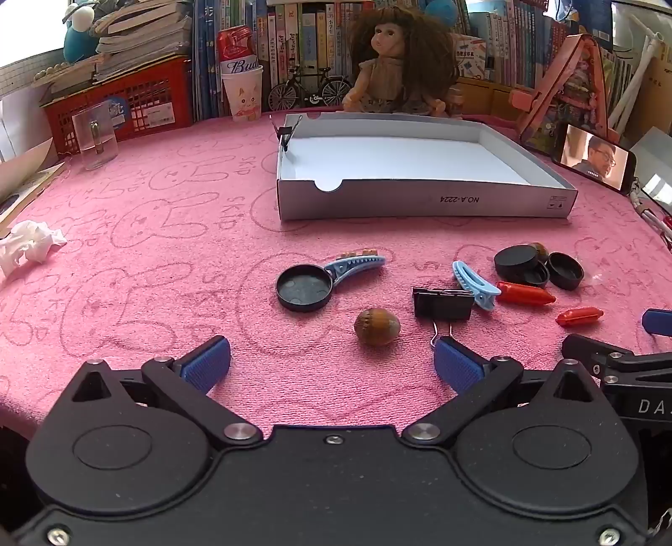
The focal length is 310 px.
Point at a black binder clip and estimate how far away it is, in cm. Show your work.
Pixel: (442, 303)
Edges: (442, 321), (443, 288)
Size in pixels = √((443 − 442)² + (321 − 288)²) = 33 px
Actual size ≈ 1.9 cm
Distance = focal length × actual size ÷ size in pixels = 310 × 1.9 ÷ 33 = 17.8 cm
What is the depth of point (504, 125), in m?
0.550
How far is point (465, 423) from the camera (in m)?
0.061
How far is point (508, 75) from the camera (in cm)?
53.6
